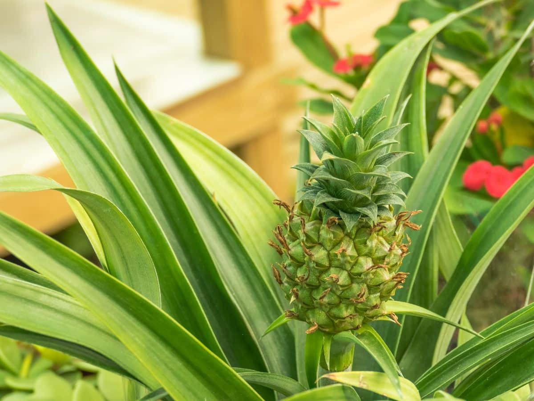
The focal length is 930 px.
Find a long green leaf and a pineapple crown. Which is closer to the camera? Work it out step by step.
Long green leaf: pixel (157, 194), depth ≈ 69.6 cm
Pineapple crown: pixel (353, 166), depth ≈ 58.9 cm
Comparison: 58.9 < 69.6
Answer: pineapple crown
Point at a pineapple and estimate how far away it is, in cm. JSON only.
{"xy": [344, 225], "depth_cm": 59.6}
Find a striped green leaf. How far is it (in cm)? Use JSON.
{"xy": [224, 261], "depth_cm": 71.0}
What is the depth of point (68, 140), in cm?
65.4
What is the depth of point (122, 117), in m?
0.698
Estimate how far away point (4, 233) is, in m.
0.556
